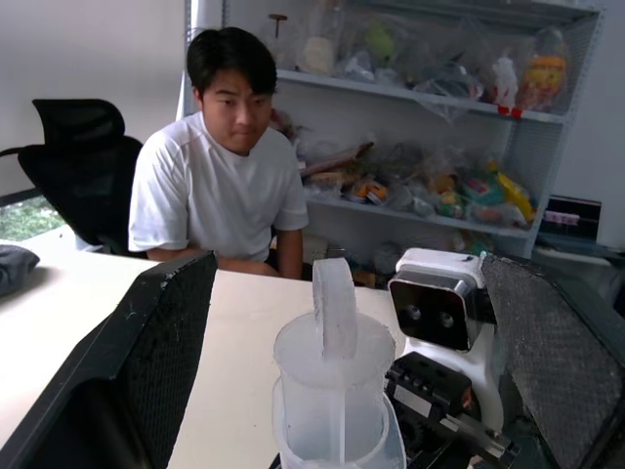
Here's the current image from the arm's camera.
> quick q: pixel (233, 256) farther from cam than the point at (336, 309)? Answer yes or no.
Yes
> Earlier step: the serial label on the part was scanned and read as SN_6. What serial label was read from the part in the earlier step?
The serial label was read as SN_6.
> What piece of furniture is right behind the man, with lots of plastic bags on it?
A shelving unit
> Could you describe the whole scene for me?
Two dark gripper jaws frame a translucent white plastic object in the foreground, with a white and black device that has a camera-like front beside it. Across a pale table sits a man with short dark hair and a white T-shirt. Behind him are a black office chair and metal shelves filled with assorted items, many in clear plastic bags.
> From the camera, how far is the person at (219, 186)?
936 millimetres
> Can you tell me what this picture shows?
A young man in a white T-shirt sits at a pale table, seen past dark gripper jaws and a translucent plastic object, with shelves of bagged items behind him.
